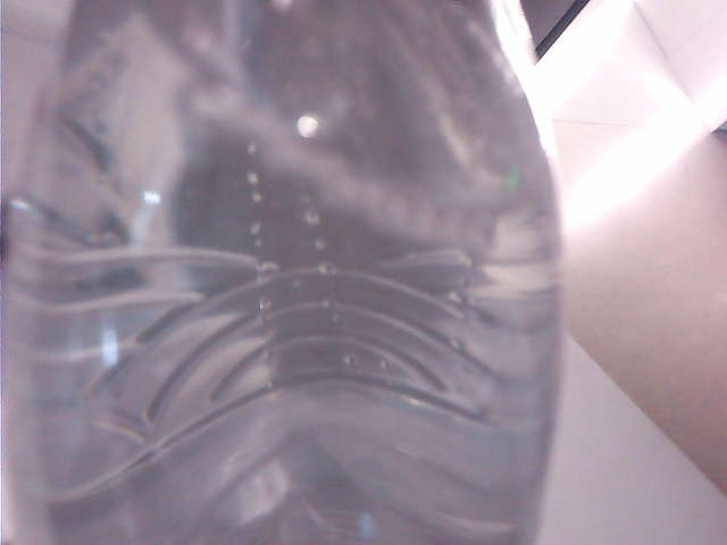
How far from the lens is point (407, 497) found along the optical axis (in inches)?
8.92

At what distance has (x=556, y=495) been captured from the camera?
282 millimetres

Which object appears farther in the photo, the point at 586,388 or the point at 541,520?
the point at 586,388

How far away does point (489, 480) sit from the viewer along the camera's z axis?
0.836 ft

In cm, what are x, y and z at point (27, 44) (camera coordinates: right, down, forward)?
(-18.2, -12.0, 27.4)

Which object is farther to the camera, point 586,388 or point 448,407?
point 586,388

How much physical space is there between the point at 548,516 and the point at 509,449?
0.039 metres

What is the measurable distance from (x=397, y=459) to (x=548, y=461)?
0.105m

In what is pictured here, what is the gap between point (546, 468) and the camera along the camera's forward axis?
28.8 centimetres

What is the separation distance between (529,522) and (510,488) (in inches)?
0.72

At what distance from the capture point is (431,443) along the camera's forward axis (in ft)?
0.824

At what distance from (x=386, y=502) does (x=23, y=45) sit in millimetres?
293

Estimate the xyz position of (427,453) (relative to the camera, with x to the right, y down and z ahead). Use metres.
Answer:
(0.027, 0.087, 0.246)

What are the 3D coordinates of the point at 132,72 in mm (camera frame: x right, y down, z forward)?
(-133, -111, 291)

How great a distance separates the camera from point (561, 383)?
1.105 feet

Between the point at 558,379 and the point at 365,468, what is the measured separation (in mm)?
163

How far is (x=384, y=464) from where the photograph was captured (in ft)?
0.759

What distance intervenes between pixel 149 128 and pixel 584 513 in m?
0.321

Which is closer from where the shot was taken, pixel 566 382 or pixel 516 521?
pixel 516 521

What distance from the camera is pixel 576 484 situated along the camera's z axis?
29.4cm

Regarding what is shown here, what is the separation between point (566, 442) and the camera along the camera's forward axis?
310 millimetres
